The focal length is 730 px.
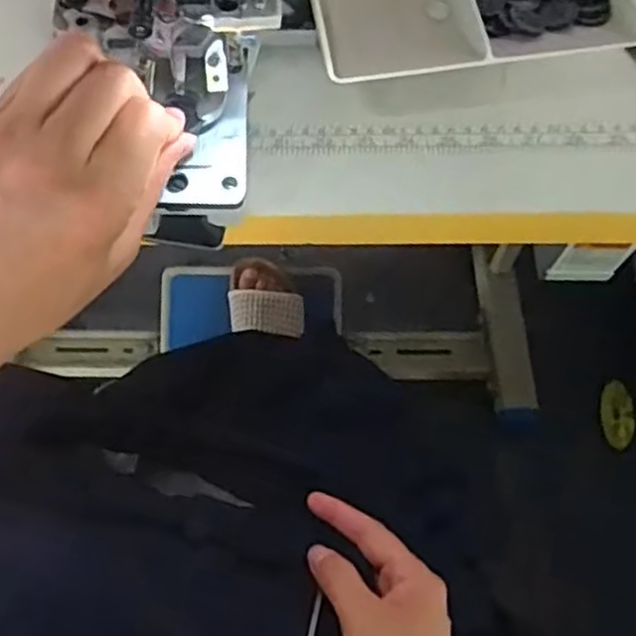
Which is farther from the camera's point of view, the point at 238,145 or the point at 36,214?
the point at 238,145

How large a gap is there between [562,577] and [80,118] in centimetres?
117.0

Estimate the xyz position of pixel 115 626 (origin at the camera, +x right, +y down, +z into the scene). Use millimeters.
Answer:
(-108, 164, 393)

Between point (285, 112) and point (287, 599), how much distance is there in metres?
0.284

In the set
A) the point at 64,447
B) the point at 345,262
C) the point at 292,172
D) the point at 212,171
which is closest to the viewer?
the point at 212,171

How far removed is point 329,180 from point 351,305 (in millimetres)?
788

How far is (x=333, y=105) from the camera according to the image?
457 mm

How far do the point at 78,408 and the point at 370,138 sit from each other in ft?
0.892

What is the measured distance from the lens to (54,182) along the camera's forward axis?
227 millimetres

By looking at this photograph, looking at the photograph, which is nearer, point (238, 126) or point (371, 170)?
point (238, 126)

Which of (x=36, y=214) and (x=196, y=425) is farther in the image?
(x=196, y=425)

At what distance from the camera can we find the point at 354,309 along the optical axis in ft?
4.026

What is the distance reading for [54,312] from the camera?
0.843 feet

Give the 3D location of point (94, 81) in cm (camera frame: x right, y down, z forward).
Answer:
(-7.9, -8.3, 24.7)

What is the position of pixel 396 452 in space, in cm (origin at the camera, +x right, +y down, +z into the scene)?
(5.6, 9.8, 55.5)

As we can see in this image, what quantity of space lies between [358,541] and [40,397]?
236 millimetres

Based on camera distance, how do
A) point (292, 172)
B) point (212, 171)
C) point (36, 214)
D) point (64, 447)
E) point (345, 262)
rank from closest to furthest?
1. point (36, 214)
2. point (212, 171)
3. point (292, 172)
4. point (64, 447)
5. point (345, 262)

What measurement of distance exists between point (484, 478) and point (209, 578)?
3.346ft

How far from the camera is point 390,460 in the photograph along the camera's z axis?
0.545 meters

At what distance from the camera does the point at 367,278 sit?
1216 mm

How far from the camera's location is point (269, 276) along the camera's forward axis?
1.042 m

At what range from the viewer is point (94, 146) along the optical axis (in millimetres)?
239

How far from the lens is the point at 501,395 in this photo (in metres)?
1.070
